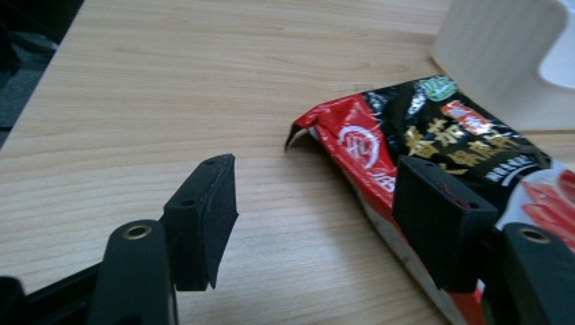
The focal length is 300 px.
### Give a pixel on the packet, and its distance along the optical axis in mm.
(434, 148), 188 millimeters

